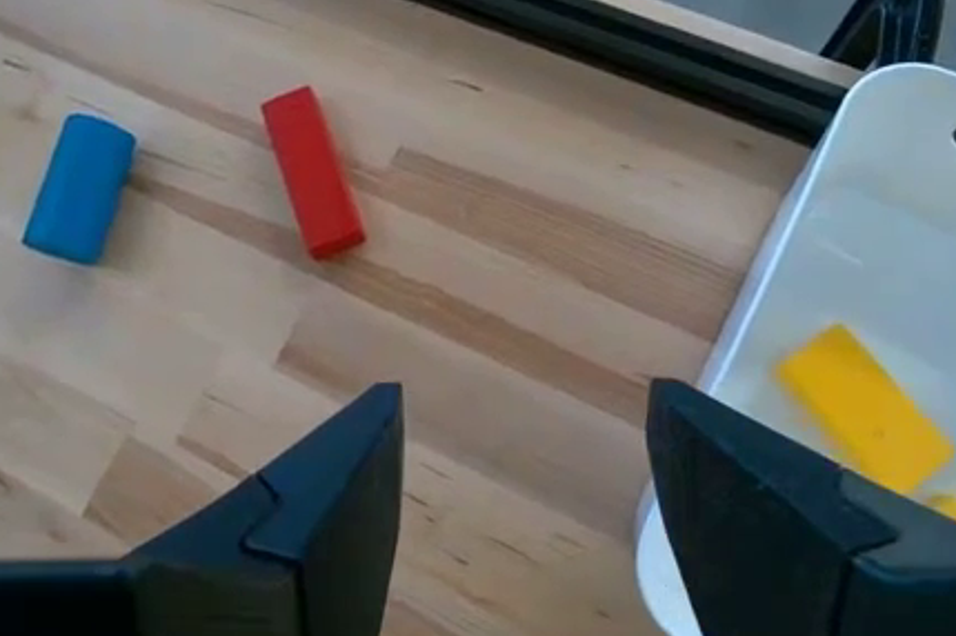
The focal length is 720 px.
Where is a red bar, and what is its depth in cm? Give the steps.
Pixel: (312, 170)
Edge pixels: (285, 92), (340, 254)
Size in pixels = sqrt((340 - 285)^2 + (254 - 92)^2) = 171 px
Real size: about 8.0 cm
Distance from the camera = focal length * real size / size in pixels = 720 * 8.0 / 171 = 33.7 cm
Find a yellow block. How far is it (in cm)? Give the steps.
Pixel: (863, 408)
Edge pixels: (830, 443), (897, 381)
Size in pixels = sqrt((897 - 830)^2 + (443 - 381)^2) = 91 px
Real size: about 3.5 cm
Distance from the camera = focal length * real size / size in pixels = 720 * 3.5 / 91 = 27.7 cm
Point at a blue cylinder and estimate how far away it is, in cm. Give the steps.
Pixel: (81, 185)
Edge pixels: (59, 256), (104, 119)
Size in pixels = sqrt((104 - 59)^2 + (256 - 119)^2) = 144 px
Real size: about 6.5 cm
Distance from the camera = focal length * real size / size in pixels = 720 * 6.5 / 144 = 32.5 cm
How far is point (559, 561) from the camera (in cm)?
28.6
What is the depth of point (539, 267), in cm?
31.6
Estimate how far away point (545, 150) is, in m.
0.33
